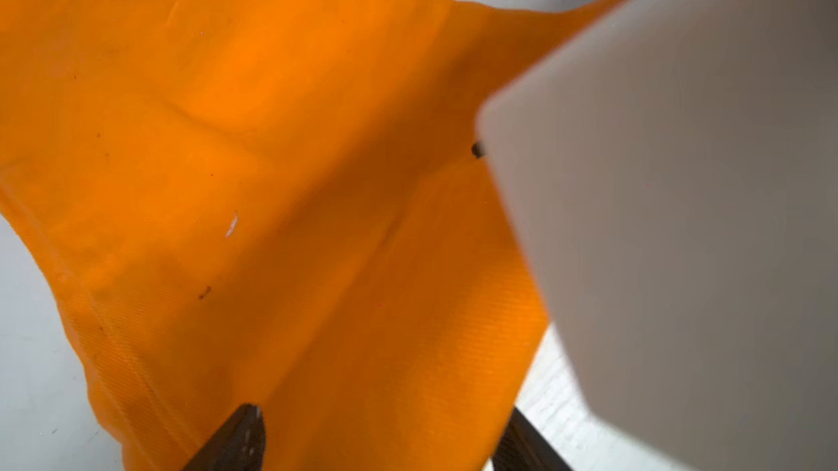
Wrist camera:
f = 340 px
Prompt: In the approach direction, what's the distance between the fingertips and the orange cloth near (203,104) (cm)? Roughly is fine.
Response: 15 cm

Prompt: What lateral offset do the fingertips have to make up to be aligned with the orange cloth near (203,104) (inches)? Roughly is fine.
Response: left by 4 in

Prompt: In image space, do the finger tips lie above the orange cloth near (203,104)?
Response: no

